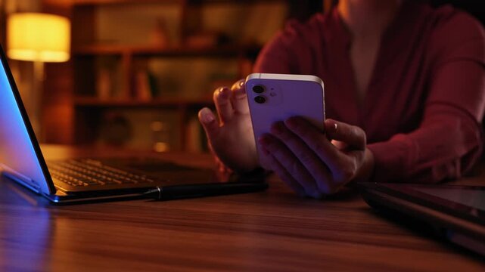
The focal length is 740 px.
Compared to 4 cm, is the smartphone seen at (283, 101) wider?
(A) No
(B) Yes
(B) Yes
please estimate depth for the smartphone seen at (283, 101)
(A) 40.6 cm
(B) 21.9 cm
(C) 75.1 cm
(D) 139.1 cm
(C) 75.1 cm
